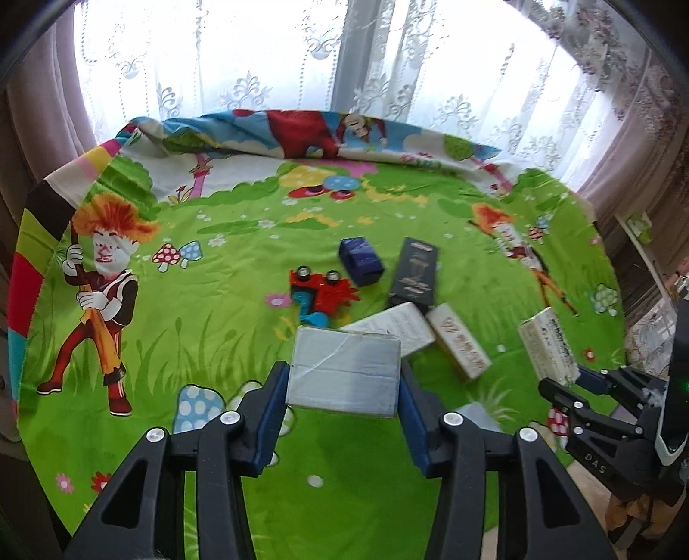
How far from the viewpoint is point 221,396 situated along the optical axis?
18.8cm

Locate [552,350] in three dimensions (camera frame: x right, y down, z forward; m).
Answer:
(0.176, 0.043, 0.165)

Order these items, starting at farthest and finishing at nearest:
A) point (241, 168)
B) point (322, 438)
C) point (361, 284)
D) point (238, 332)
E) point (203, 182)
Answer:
point (241, 168)
point (203, 182)
point (361, 284)
point (238, 332)
point (322, 438)

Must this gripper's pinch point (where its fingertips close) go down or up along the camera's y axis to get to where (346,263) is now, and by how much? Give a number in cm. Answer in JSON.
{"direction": "up", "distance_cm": 7.0}

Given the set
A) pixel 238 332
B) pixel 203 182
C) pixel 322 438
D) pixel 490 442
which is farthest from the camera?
pixel 203 182

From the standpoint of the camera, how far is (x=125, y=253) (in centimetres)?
24.1

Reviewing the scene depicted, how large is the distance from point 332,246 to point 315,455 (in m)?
0.21

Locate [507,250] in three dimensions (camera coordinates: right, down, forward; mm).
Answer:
(264, -75, 356)

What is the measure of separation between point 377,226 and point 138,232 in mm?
316

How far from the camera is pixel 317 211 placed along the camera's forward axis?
1.086 feet

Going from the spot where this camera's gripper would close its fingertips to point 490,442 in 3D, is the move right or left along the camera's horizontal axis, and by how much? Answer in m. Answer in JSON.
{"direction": "right", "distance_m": 0.047}

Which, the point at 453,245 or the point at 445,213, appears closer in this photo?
the point at 453,245

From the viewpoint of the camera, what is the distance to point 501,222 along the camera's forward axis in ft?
1.33

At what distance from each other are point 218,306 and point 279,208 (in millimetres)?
159

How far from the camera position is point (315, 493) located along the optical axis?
0.516 ft

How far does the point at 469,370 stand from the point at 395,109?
0.51m

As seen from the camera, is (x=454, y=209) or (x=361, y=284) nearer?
(x=361, y=284)

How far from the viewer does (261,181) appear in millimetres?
356

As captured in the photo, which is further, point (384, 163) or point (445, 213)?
point (384, 163)

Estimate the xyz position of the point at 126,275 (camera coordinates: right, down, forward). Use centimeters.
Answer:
(-24.3, -2.6, 23.2)

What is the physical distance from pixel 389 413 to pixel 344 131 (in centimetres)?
48.2

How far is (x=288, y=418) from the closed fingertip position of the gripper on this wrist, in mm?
90

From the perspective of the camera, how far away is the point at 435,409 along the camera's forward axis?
0.08m

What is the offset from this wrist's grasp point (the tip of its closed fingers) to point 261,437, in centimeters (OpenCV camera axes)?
(-2.3, 0.6, -6.2)

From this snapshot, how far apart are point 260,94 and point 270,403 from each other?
612 mm

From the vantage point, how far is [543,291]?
320 millimetres

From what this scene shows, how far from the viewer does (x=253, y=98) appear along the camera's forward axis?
1.409 ft
